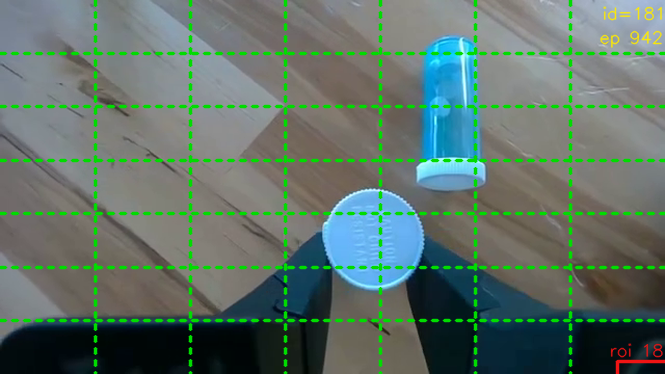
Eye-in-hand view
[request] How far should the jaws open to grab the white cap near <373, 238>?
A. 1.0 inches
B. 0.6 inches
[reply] A. 1.0 inches
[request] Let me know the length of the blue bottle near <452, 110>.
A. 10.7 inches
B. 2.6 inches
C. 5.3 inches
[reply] B. 2.6 inches
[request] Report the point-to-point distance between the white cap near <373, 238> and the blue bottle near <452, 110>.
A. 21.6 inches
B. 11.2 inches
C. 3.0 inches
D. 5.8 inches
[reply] C. 3.0 inches
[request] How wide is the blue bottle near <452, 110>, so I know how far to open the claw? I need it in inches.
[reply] 0.9 inches
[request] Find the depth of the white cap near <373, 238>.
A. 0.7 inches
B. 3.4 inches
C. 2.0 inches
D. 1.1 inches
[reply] B. 3.4 inches
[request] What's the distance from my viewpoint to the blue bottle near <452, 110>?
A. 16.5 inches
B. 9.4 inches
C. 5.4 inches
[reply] C. 5.4 inches
